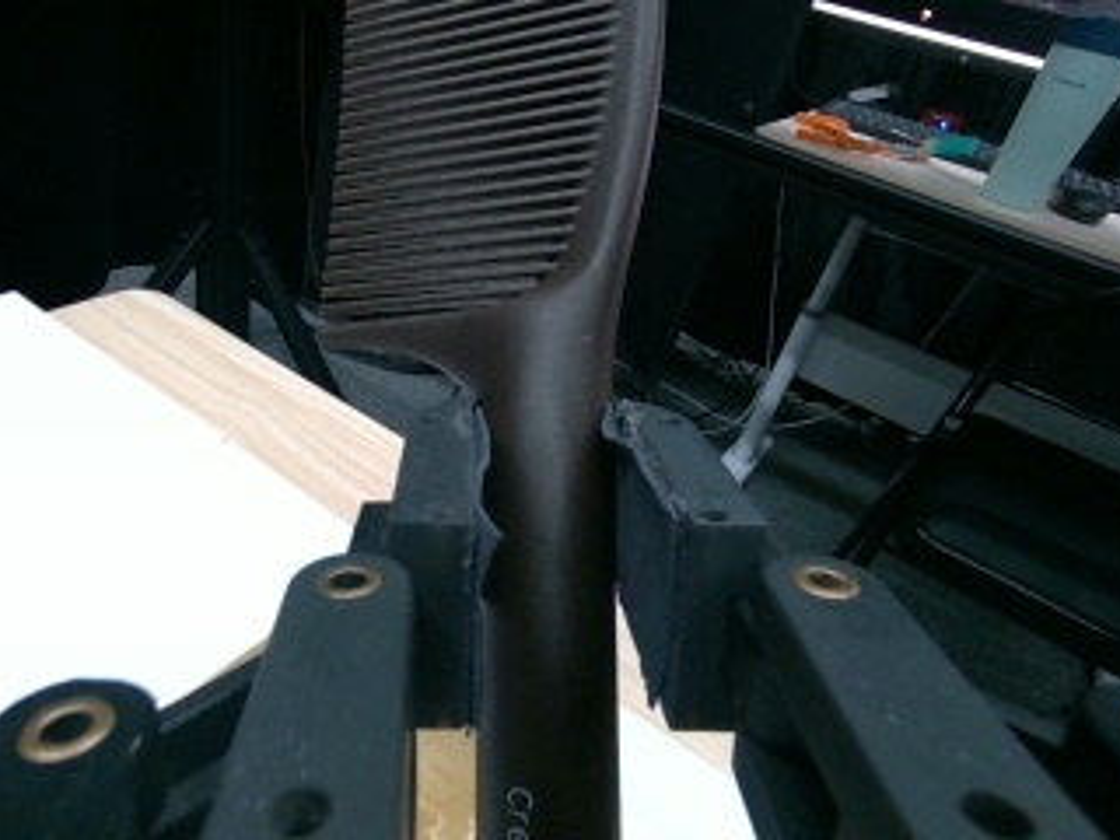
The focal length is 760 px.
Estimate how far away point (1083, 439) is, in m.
1.23
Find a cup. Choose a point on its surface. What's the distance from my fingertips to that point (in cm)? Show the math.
Where the fingertips would meet: at (541, 476), depth ≈ 11.2 cm
Cup: at (1097, 50), depth ≈ 79.8 cm
Forward = object depth - fingertip depth = 79.8 - 11.2 = 68.6 cm
Right of the fingertips ≈ 64.4 cm
Down from the fingertips ≈ -40.0 cm
Distance = sqrt(forward^2 + right^2 + down^2) = sqrt(68.6^2 + 64.4^2 + (-40.0)^2) = 102.2 cm
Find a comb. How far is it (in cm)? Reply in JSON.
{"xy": [502, 92], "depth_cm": 10.5}
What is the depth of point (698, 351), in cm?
194.9
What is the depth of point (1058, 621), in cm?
85.9
